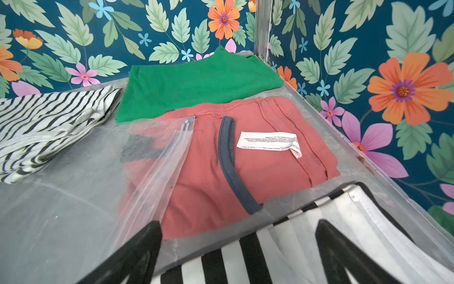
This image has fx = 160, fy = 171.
**How far would my fingertips travel in a straight line to get to the green cloth at 226,77? No need to be exact. Use a full sentence.**
Distance from the claw tips to the green cloth at 226,77 is estimated at 291 millimeters.

**I want to know how far the thin-striped white cloth at 45,121 is from the camera. No need to be exact. Use a full sentence.**
The estimated depth of the thin-striped white cloth at 45,121 from the camera is 306 millimeters.

**Could you work out how far sideways the hand needs to shift to line up with the thin-striped white cloth at 45,121? No need to be exact. Use a full sentence.**
Lining my fingers up with the thin-striped white cloth at 45,121 takes a sideways move of 364 millimeters left.

